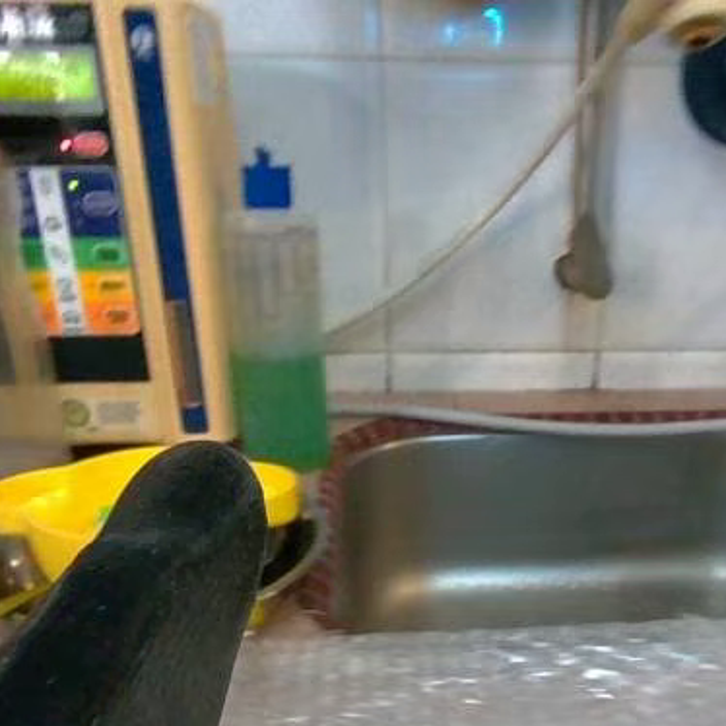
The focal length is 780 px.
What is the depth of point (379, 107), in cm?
63.2
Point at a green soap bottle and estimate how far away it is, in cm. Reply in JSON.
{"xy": [280, 321], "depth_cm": 49.6}
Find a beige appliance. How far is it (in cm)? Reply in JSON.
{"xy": [80, 222], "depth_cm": 46.8}
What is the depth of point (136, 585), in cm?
6.8
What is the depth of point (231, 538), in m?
0.088
